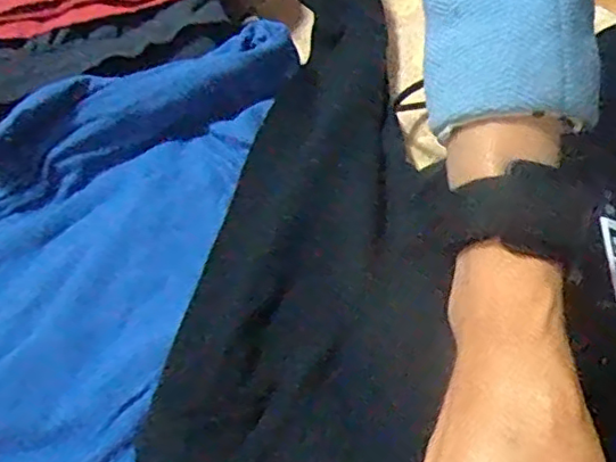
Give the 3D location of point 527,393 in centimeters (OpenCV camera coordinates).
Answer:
(7.1, 5.2, 22.0)

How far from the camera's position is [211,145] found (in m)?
0.47

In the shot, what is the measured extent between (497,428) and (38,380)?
246 millimetres

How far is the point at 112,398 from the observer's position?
36.1 cm

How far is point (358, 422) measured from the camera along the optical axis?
32.0cm

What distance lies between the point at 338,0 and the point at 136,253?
0.26m

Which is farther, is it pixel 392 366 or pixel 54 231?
pixel 54 231

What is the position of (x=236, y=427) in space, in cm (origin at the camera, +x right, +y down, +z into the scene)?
(-3.0, 8.7, 32.7)

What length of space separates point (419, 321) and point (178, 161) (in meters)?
0.20

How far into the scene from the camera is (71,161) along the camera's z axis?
45.5 cm

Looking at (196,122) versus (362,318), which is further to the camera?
(196,122)

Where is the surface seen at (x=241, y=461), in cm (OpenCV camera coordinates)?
(-2.7, 9.9, 31.8)

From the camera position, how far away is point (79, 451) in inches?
13.71

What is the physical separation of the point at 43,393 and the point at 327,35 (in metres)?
0.30

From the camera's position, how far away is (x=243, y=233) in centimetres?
39.7

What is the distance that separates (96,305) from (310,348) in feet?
0.42

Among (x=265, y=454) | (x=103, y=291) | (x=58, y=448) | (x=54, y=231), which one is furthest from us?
(x=54, y=231)

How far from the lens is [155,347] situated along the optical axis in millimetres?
372

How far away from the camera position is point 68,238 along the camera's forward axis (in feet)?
1.43

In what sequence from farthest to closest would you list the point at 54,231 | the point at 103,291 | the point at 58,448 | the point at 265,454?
the point at 54,231 → the point at 103,291 → the point at 58,448 → the point at 265,454

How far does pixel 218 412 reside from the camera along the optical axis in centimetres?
33.1

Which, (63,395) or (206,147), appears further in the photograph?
(206,147)

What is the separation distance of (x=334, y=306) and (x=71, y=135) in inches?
8.52
